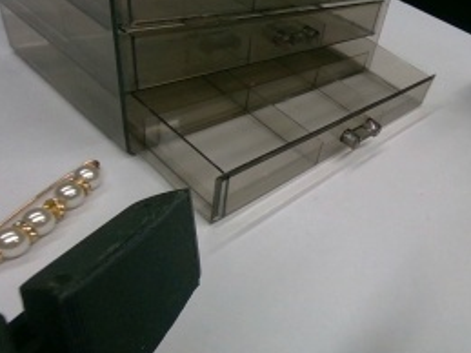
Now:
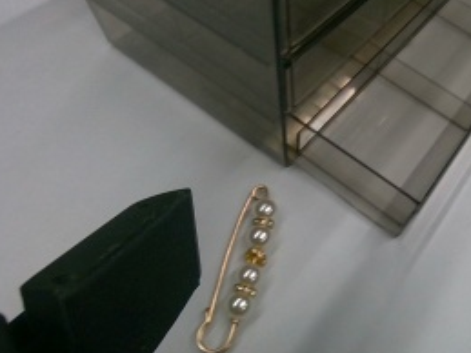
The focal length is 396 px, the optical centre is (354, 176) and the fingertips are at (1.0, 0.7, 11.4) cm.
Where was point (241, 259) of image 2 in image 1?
[39, 204]
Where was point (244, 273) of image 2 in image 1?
[31, 214]
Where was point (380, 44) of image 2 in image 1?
[245, 81]
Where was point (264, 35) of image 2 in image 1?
out of view
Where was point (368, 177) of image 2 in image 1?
[189, 153]
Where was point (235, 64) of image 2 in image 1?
[90, 38]
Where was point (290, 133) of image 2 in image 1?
[131, 114]
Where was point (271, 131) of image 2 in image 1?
[114, 108]
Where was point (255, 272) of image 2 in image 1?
[44, 217]
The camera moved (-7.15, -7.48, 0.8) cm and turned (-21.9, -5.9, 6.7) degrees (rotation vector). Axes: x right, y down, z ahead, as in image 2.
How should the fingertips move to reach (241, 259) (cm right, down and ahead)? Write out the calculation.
Match in image 1: (39, 204)
Lens distortion: small
With the camera's turn undone = (39, 204) rotated by (21.9, 5.9, -6.7) degrees = (89, 86)
Shift in y = 86 - 259 = -173 px
Pixels from centre = 86 - 176 = -90 px
Depth = (focal length · move down - pixels from centre · move ahead) / shift = (396 · (-7.48) - (-90) · 0.8) / (-173) = (-2962.08 - (-72)) / (-173) = -2890.08 / (-173) = 16.7 cm
Right of the camera = (x - centre x) · depth / focal length = (241 - 354) · 16.7 / 396 = -4.8 cm
Down from the camera = (y - centre y) · depth / focal length = (259 - 176) · 16.7 / 396 = 3.5 cm
Offset = (right, down, depth) - fingertips = (-4.8, 3.5, 16.7) - (1.0, 0.7, 11.4) = (-5.8, 2.8, 5.3) cm
Would the fingertips close on that exact spot? no
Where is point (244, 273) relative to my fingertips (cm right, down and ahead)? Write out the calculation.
Match in image 1: (31, 214)
Lens distortion: small
With the camera's turn undone = (31, 214) rotated by (21.9, 5.9, -6.7) degrees = (86, 97)
Shift in y = 97 - 273 = -176 px
Pixels from centre = 97 - 176 = -79 px
Depth = (focal length · move down - pixels from centre · move ahead) / shift = (396 · (-7.48) - (-79) · 0.8) / (-176) = (-2962.08 - (-63.2)) / (-176) = -2898.88 / (-176) = 16.5 cm
Right of the camera = (x - centre x) · depth / focal length = (244 - 354) · 16.5 / 396 = -4.6 cm
Down from the camera = (y - centre y) · depth / focal length = (273 - 176) · 16.5 / 396 = 4.0 cm
Offset = (right, down, depth) - fingertips = (-4.6, 4.0, 16.5) - (1.0, 0.7, 11.4) = (-5.6, 3.3, 5.1) cm
Would the fingertips close on that exact spot? no
